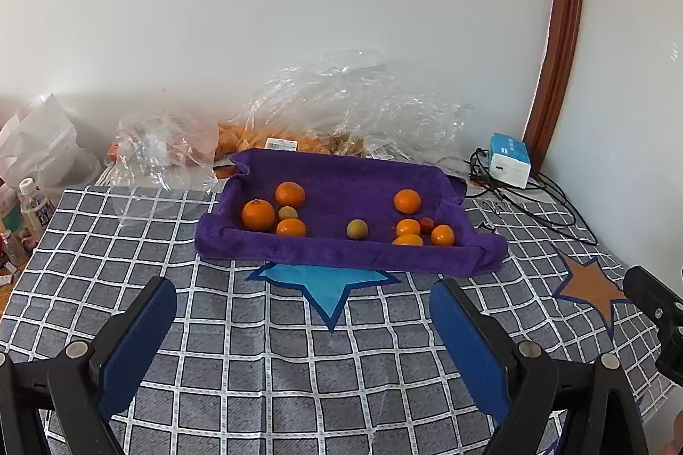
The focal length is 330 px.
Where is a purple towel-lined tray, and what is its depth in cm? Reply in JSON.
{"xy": [341, 251], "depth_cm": 37.2}
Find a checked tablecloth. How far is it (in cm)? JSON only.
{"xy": [287, 363], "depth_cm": 27.1}
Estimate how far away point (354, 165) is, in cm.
53.7
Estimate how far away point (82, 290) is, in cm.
30.2
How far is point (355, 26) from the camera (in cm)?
56.5
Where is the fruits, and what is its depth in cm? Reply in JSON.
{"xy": [258, 214], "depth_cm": 40.6}
